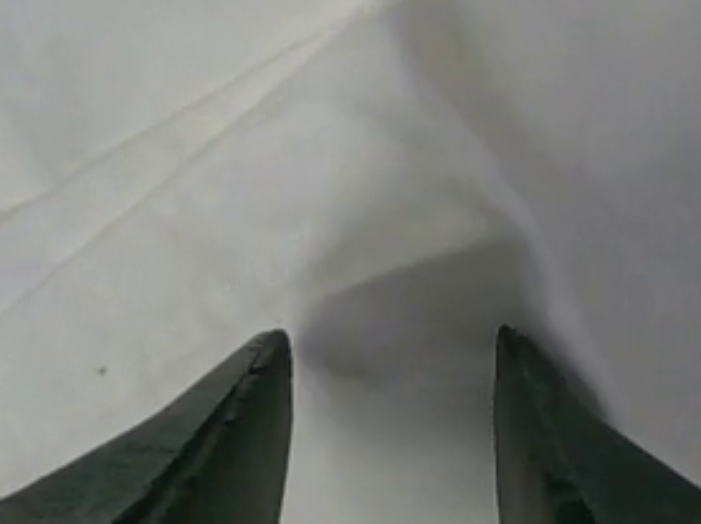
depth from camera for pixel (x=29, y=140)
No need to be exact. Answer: Somewhere near 7 in.
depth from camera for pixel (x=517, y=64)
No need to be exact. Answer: Somewhere near 6 in.
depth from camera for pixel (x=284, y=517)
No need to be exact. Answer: Somewhere near 8 in.
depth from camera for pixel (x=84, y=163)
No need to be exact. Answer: Somewhere near 7 in.
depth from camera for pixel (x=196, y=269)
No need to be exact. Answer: Somewhere near 7 in.
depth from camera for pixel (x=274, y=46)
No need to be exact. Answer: Somewhere near 6 in.
